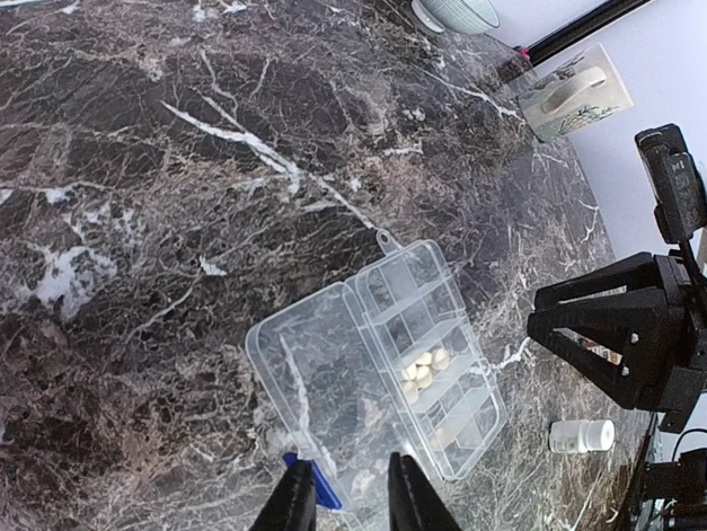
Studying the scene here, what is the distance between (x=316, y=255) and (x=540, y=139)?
0.413 meters

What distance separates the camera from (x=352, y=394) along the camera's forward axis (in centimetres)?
18.0

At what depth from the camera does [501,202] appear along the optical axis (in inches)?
12.90

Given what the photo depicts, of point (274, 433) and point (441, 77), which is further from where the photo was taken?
point (441, 77)

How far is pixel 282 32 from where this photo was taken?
0.221 meters

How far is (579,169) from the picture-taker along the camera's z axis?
21.70 inches

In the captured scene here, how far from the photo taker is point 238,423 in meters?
0.143

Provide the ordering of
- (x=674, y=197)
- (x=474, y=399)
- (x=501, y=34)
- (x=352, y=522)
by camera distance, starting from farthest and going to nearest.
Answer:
(x=501, y=34), (x=474, y=399), (x=352, y=522), (x=674, y=197)

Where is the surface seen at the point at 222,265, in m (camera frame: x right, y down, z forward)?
(-0.056, 0.000, 0.159)

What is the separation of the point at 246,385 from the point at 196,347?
2.6 centimetres

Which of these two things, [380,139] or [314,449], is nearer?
[314,449]

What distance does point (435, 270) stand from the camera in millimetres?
240

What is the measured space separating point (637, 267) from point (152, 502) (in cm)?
26.4

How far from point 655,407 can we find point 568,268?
26.5 cm

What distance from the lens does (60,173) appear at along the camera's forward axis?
4.82 inches

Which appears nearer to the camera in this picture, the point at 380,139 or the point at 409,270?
the point at 409,270

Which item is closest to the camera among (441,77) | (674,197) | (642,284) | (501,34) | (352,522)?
(674,197)

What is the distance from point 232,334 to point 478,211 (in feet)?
0.722

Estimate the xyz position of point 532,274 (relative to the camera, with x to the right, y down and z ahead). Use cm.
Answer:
(16.4, 0.8, 32.9)

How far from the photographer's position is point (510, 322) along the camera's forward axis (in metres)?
0.284

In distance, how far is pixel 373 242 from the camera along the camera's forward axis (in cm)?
21.6

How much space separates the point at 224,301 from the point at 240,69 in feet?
0.430

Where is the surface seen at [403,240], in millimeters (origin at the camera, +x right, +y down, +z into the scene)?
(30, -15, 232)
